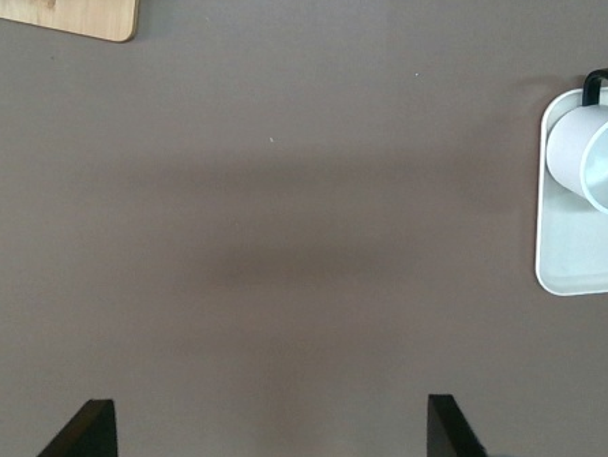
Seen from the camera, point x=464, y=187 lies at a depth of 535 millimetres.
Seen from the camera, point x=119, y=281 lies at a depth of 559 millimetres.
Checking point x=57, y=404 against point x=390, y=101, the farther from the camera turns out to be point x=57, y=404.
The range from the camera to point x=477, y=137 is 519 millimetres.
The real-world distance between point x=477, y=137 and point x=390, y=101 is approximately 95 millimetres.
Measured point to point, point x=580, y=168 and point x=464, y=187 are 110 millimetres apart.
